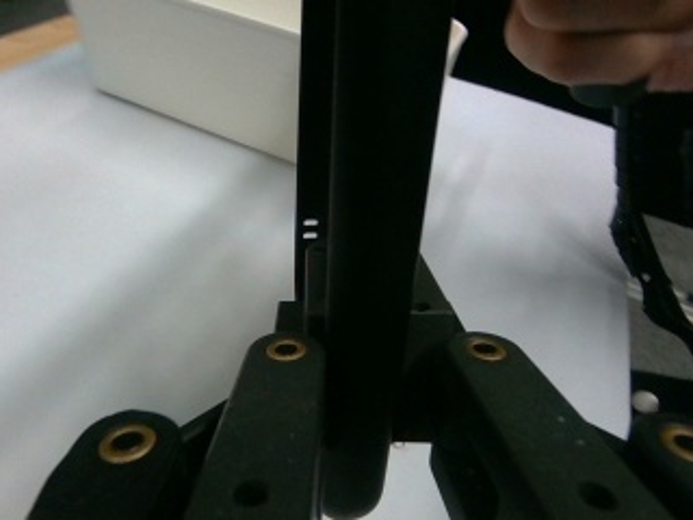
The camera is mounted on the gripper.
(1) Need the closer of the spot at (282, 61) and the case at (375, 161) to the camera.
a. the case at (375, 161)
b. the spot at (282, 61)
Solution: a
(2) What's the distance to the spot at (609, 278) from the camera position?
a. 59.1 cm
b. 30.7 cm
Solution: b
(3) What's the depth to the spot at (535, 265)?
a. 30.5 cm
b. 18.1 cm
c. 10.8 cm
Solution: a
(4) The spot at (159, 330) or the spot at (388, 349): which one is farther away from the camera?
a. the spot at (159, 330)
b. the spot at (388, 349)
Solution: a
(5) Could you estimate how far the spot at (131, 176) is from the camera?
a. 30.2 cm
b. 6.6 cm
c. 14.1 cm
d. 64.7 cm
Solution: a
